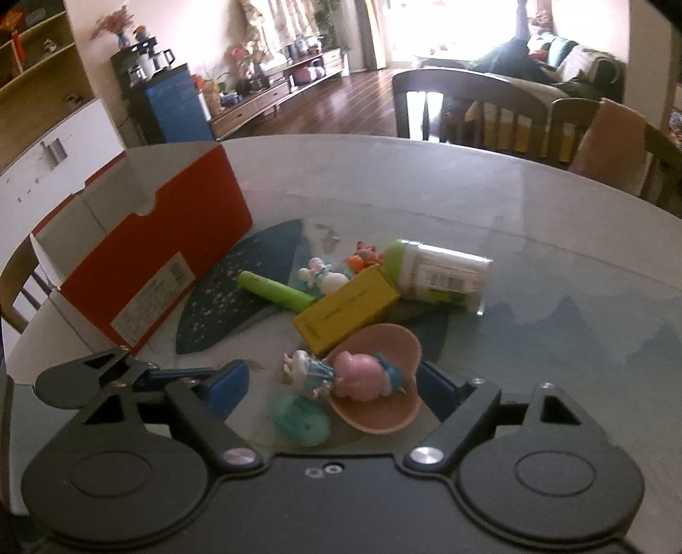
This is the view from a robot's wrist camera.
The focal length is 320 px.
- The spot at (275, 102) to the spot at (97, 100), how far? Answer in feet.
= 6
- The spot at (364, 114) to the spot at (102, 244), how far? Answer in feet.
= 9
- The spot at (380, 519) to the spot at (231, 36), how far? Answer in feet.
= 12
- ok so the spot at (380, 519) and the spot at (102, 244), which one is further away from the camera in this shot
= spot at (102, 244)
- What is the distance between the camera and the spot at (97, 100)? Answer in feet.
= 4
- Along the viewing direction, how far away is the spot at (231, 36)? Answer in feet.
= 7
